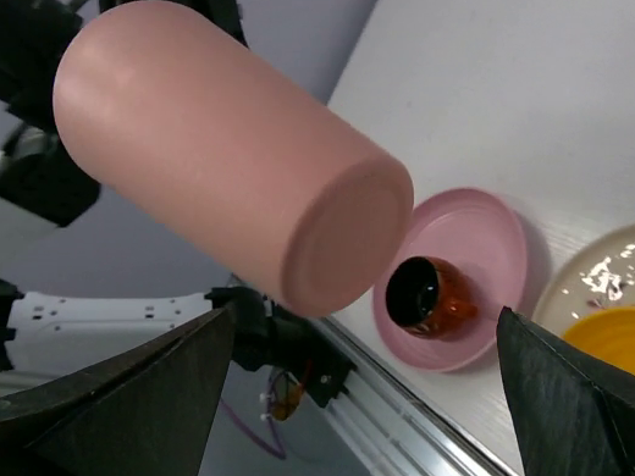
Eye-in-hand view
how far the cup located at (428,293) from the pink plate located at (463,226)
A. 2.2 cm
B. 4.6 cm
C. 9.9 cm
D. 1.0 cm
C
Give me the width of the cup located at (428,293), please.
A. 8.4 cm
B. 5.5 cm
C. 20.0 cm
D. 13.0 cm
A
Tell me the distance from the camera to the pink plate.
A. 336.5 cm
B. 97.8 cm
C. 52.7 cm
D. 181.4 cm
C
